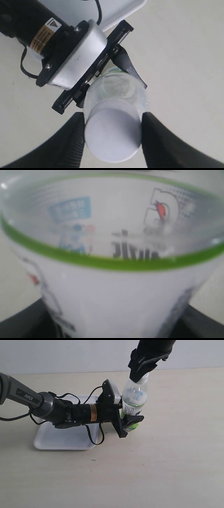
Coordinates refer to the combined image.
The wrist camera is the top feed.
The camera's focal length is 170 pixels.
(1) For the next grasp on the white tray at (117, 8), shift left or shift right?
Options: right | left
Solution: right
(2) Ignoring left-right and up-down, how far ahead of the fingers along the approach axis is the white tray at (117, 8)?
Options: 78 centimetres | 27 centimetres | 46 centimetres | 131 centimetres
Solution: 27 centimetres
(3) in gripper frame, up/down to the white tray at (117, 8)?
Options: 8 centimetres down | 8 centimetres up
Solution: 8 centimetres up
